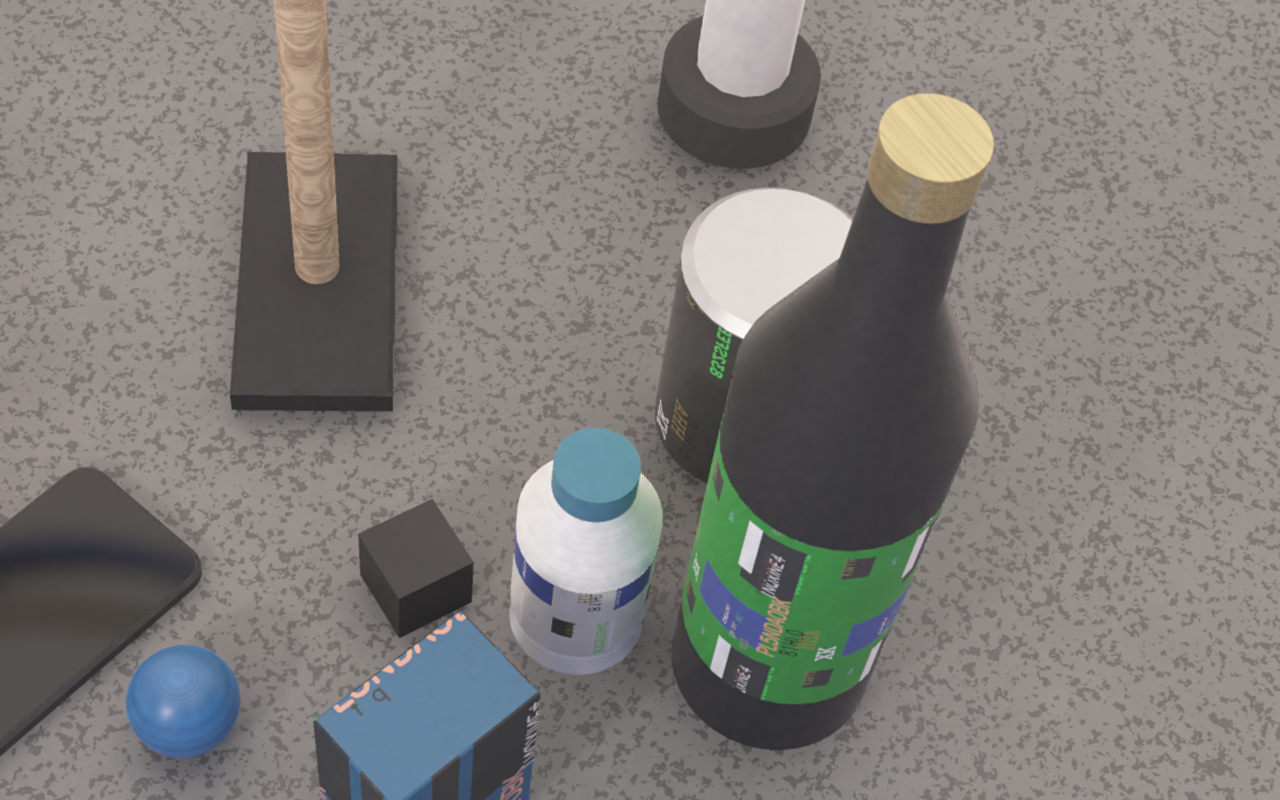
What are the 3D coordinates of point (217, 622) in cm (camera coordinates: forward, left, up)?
(76.5, 15.9, -8.4)

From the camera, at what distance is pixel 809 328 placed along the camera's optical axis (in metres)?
0.59

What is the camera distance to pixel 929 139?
52.8 cm

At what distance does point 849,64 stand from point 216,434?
0.35 metres

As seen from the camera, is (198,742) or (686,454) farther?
(686,454)

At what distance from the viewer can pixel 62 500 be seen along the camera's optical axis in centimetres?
77.9

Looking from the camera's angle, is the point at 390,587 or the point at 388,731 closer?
the point at 388,731

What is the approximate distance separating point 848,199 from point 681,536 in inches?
7.60

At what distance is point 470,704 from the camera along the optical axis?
65.3cm

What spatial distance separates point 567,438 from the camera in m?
0.70

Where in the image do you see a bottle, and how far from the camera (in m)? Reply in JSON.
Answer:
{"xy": [836, 450], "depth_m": 0.597}

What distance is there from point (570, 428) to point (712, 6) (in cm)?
19.1

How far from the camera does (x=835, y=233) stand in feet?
2.48

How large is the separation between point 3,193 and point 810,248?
13.99 inches

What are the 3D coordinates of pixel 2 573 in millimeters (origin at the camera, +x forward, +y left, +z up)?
(759, 237, -65)

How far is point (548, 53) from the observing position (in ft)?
3.09

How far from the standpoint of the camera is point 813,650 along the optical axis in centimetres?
68.9

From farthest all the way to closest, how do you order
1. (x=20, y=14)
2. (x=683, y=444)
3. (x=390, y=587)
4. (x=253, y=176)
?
(x=20, y=14), (x=253, y=176), (x=683, y=444), (x=390, y=587)
